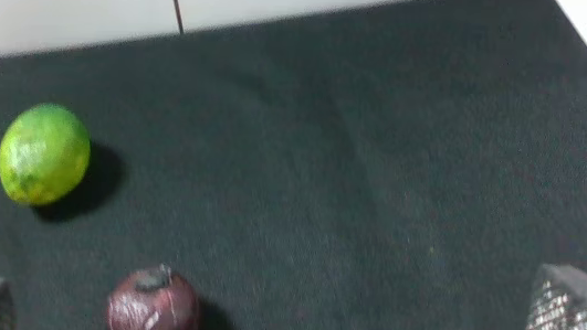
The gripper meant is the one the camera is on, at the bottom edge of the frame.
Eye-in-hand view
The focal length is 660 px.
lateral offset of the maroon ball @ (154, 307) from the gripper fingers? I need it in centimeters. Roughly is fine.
Left: 6 cm.
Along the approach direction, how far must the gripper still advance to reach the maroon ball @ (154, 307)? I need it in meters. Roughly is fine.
0.24 m.
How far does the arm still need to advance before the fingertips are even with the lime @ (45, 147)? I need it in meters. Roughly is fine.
0.36 m.
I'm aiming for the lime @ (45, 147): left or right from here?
Left.
